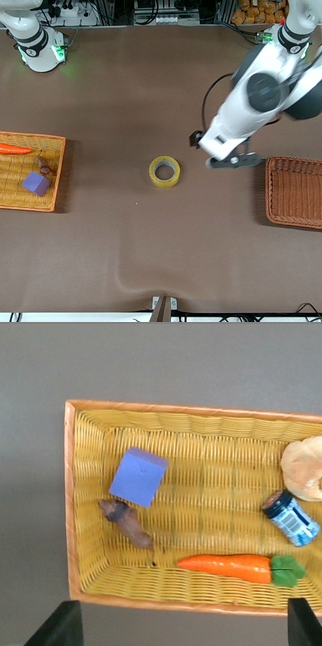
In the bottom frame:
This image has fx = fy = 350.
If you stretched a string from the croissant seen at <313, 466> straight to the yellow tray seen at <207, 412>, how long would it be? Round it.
16 centimetres.

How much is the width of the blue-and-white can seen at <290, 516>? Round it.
4 centimetres.

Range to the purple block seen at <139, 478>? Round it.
48 centimetres.

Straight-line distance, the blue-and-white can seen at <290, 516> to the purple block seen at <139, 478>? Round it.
22 centimetres.

